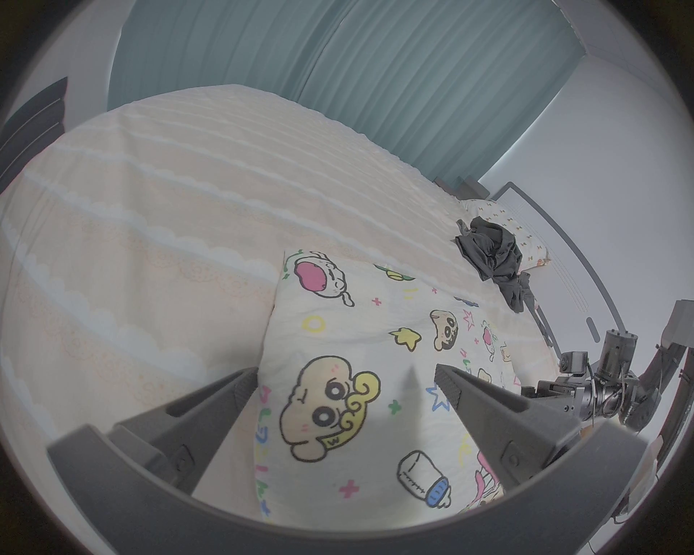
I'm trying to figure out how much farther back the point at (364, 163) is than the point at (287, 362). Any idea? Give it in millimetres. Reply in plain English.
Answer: About 408 millimeters further away.
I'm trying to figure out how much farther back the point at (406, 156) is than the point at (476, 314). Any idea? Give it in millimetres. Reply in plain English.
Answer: About 1110 millimeters further away.
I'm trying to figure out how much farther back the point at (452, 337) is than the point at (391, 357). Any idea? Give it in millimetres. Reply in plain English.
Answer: About 41 millimeters further away.
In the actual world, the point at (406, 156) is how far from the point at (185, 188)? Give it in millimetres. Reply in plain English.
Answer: Estimated: 1589 millimeters.
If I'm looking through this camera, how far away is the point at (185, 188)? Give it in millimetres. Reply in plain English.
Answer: Around 137 millimeters.
